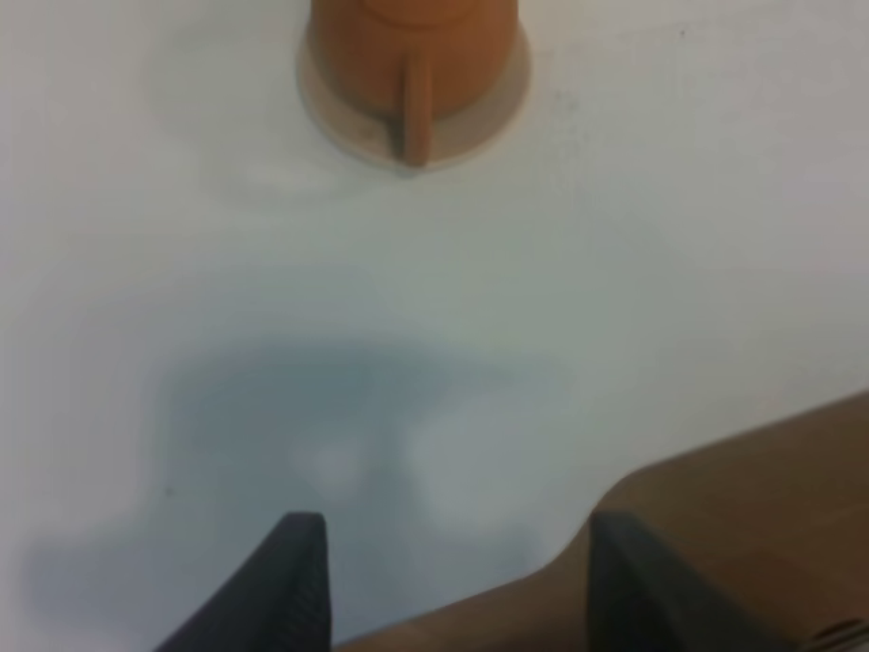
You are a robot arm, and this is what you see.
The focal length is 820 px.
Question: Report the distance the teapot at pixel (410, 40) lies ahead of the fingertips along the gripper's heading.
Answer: 9.2 inches from the fingertips.

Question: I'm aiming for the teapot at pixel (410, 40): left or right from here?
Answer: Left, as far as I can tell.

